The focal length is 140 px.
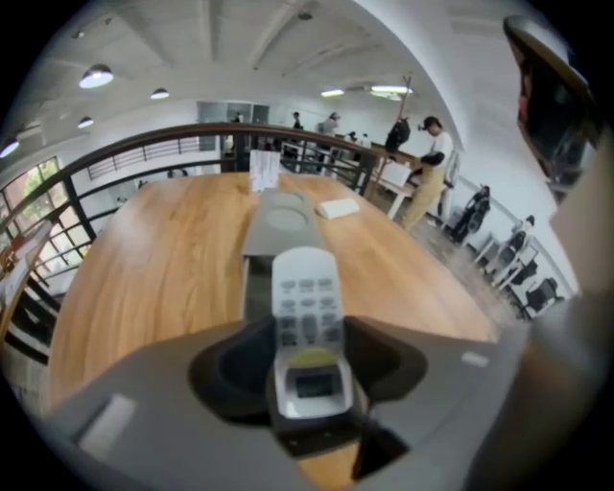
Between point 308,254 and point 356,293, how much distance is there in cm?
16.8

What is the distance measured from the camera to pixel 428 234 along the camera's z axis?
2.329 metres

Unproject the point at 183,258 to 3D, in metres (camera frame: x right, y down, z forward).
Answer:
(-0.238, 0.024, 0.228)

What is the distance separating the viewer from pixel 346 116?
13.642 feet

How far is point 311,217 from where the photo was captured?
0.276 metres

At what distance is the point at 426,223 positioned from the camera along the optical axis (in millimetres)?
2644

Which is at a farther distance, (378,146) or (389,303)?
(378,146)

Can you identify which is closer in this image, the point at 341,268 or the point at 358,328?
the point at 358,328

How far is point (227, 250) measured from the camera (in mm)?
264

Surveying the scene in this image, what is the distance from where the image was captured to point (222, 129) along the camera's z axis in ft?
1.962

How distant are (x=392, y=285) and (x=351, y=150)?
3.935 ft

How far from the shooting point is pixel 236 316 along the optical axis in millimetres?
182

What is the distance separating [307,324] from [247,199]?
1.341 ft

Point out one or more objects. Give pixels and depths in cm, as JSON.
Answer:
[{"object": "remote control", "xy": [304, 287], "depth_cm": 12.0}]

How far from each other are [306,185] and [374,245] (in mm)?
398

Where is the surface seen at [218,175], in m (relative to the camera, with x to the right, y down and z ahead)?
(-0.394, -0.308, 0.544)

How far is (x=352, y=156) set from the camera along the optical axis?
3908 mm

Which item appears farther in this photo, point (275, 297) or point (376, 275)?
point (376, 275)
